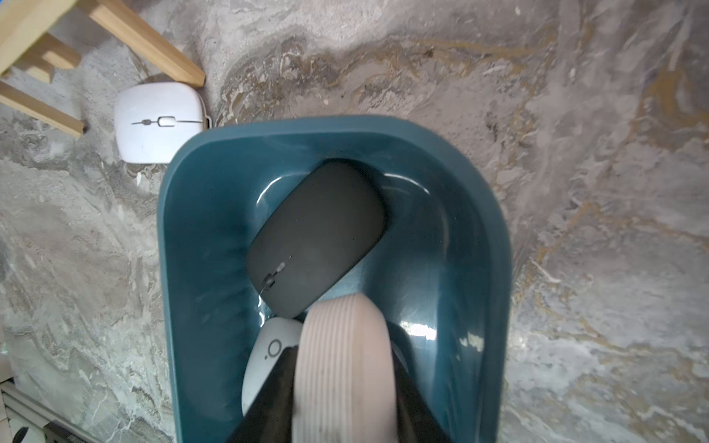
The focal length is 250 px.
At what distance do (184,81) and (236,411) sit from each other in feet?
0.78

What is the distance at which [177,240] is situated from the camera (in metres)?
0.15

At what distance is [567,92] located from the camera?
11.5cm

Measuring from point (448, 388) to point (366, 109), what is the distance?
0.16 metres

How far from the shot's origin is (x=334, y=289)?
0.574ft

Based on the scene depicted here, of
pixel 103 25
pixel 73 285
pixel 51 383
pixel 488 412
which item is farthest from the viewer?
pixel 51 383

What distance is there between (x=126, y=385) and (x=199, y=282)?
28.0 centimetres

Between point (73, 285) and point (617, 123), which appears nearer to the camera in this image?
point (617, 123)

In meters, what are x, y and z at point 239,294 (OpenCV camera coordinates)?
(-0.076, 0.054, 0.189)

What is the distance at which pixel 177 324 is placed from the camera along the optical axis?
0.15 meters

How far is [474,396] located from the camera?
0.10 meters

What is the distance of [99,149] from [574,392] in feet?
1.44

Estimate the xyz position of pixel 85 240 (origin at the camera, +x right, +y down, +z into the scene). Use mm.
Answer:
(-314, 26, 306)

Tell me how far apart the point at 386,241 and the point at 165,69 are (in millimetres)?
194

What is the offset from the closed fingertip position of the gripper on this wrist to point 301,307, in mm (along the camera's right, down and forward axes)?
(-27, 5, 71)

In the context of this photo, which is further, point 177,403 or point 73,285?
point 73,285

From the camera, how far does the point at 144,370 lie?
0.29 m

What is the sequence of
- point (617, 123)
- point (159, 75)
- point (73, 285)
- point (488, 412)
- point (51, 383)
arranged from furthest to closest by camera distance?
1. point (51, 383)
2. point (73, 285)
3. point (159, 75)
4. point (617, 123)
5. point (488, 412)

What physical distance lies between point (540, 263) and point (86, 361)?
0.54 meters

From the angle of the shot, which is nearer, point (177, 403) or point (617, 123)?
point (617, 123)

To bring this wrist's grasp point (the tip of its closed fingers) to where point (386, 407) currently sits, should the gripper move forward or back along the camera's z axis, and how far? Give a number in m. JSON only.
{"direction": "back", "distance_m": 0.025}

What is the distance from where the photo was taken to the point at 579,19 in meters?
0.11

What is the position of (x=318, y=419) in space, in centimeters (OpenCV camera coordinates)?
(-0.6, 5.1, 6.8)

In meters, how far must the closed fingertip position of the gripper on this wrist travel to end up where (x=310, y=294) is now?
0.07

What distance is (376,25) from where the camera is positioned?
14.4 cm

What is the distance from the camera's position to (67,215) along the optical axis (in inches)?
12.43

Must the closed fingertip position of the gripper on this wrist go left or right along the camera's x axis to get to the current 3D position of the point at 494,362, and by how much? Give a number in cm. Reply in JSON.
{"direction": "right", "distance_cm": 5.4}
